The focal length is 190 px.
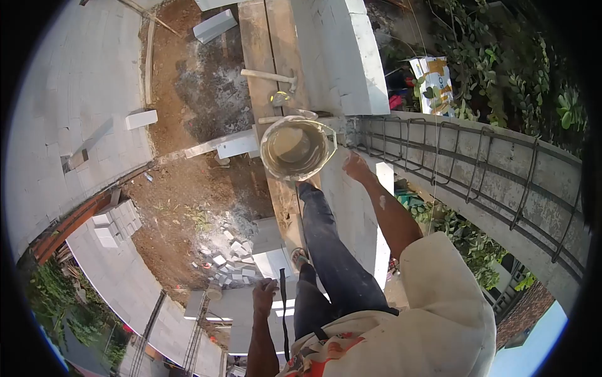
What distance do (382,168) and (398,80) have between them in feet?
7.481

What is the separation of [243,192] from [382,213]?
2601mm

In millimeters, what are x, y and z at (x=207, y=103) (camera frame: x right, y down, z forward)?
(-1333, -1175, 2302)

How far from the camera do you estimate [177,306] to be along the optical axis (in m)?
3.921

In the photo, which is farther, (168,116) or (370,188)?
(168,116)

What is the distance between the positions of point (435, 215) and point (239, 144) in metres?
2.121

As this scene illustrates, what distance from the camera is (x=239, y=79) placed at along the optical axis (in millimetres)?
2320

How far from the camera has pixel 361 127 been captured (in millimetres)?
1069

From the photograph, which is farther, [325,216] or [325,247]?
[325,216]

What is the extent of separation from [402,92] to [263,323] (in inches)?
114.37

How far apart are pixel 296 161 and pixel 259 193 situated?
6.567 ft

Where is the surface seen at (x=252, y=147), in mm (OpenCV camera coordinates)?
(-298, -237, 1127)

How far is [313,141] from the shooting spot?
0.955 m

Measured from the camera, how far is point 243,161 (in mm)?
2662

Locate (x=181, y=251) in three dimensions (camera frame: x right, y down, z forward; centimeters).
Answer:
(-236.7, 125.1, 310.0)

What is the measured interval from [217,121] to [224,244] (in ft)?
6.750

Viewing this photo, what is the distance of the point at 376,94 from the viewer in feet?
2.354

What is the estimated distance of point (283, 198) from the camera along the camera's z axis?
1.088 m

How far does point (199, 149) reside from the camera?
1.762 meters

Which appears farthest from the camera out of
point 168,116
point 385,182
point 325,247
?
point 168,116

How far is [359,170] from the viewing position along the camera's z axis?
1.849ft

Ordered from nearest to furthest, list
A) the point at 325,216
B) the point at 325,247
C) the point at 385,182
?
the point at 325,247 < the point at 325,216 < the point at 385,182
